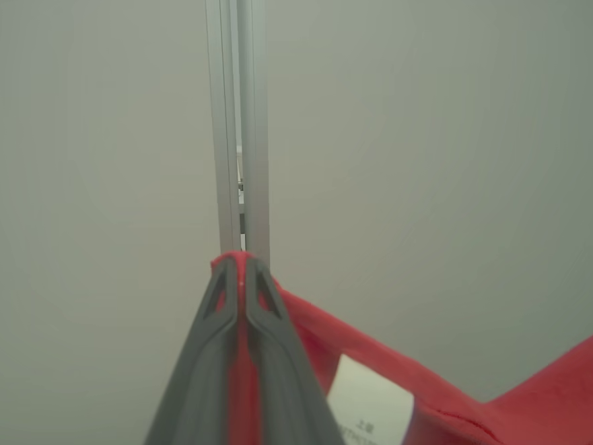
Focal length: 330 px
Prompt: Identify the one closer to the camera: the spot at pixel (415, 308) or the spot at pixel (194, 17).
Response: The spot at pixel (194, 17).

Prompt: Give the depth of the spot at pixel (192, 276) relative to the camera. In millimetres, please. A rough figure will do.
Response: 464 mm.

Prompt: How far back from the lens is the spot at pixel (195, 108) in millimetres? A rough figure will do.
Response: 434 mm.

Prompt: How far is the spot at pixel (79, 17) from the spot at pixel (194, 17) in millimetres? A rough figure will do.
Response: 136 mm.

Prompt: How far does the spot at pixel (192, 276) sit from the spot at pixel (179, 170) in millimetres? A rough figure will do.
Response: 152 mm.

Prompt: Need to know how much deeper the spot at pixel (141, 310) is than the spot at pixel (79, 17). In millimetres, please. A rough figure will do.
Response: 76 mm.

